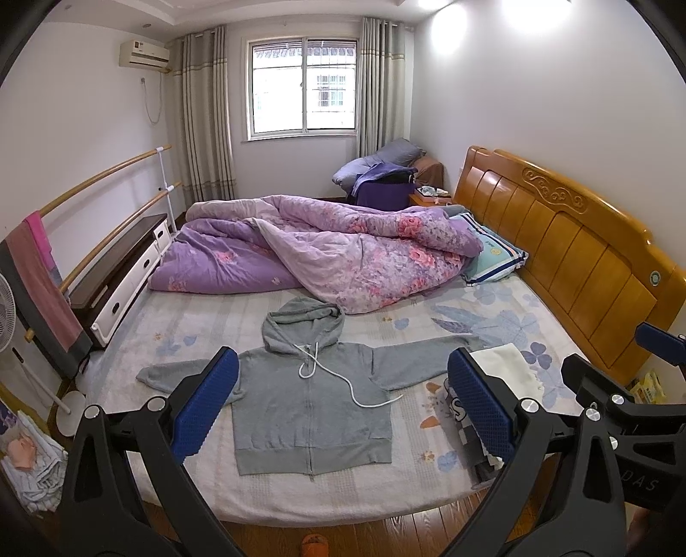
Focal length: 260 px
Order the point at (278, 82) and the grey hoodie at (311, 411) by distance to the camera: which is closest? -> grey hoodie at (311, 411)
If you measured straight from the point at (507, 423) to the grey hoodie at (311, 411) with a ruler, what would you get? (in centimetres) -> 71.9
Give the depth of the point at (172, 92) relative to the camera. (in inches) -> 85.5
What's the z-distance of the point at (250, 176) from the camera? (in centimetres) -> 312.8
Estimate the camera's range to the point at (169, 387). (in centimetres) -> 67.6
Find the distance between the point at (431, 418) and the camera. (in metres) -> 0.665
